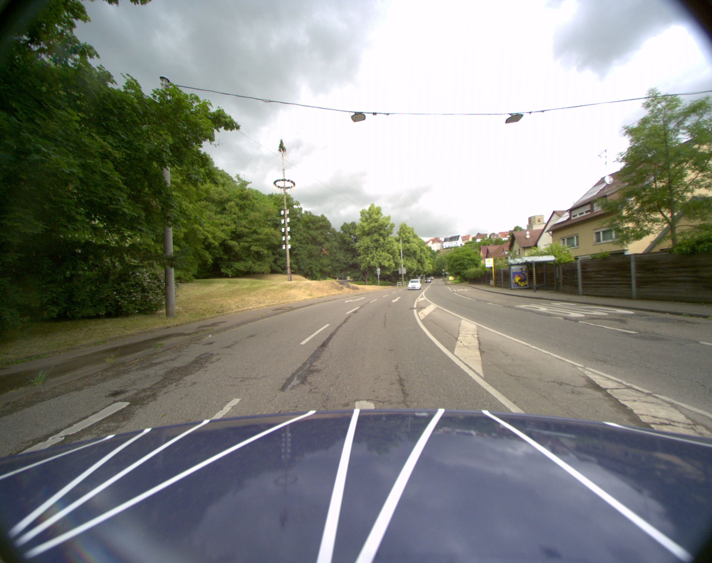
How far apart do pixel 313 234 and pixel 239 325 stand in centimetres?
5138

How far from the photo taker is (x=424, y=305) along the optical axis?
15.5 m

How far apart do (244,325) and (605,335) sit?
1144 cm

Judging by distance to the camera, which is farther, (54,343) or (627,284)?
(627,284)

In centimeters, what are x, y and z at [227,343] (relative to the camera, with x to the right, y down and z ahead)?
(-379, 171, 729)

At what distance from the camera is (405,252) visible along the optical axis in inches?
2344

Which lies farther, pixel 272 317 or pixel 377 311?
pixel 377 311

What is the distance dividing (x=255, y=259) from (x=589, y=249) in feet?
138

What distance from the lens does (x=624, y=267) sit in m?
11.8

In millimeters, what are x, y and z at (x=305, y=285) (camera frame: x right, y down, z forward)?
(-5589, 111, 27090)

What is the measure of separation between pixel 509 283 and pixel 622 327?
64.6 ft

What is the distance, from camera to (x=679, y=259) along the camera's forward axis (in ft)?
31.6

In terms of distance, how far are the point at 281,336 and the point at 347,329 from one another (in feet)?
7.27

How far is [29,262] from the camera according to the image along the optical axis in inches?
275

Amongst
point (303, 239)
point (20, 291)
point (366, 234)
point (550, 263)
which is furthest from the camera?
point (303, 239)

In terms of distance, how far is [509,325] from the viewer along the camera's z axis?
863 centimetres

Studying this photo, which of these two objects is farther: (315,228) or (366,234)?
(315,228)

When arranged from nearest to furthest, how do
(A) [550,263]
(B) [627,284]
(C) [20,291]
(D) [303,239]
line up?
(C) [20,291]
(B) [627,284]
(A) [550,263]
(D) [303,239]

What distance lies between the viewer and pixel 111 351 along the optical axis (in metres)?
6.41

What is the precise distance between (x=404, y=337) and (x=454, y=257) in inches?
1801

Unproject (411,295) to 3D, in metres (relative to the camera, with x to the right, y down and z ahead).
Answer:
(5.41, 1.08, 25.16)

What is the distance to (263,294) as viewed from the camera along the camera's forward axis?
20102 mm

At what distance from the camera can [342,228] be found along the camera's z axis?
219 ft
